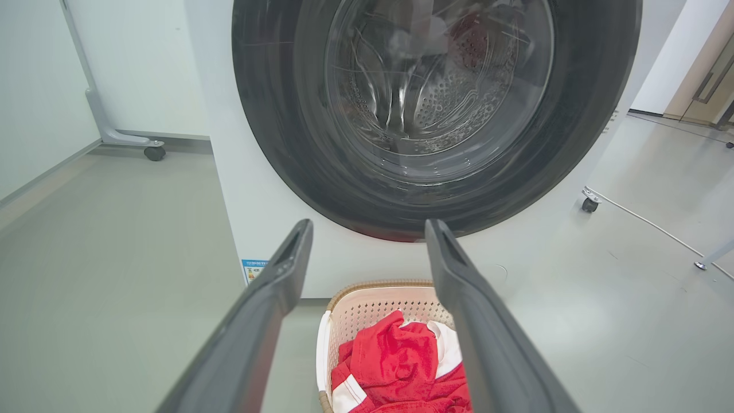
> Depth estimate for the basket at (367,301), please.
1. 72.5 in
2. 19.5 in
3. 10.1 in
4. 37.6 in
2
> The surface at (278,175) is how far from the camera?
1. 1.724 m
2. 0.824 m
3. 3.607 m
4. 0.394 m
4
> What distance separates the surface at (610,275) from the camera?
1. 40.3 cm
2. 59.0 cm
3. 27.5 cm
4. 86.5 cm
4
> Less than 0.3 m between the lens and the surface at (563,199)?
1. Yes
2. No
2
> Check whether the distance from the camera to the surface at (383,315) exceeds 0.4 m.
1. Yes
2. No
1
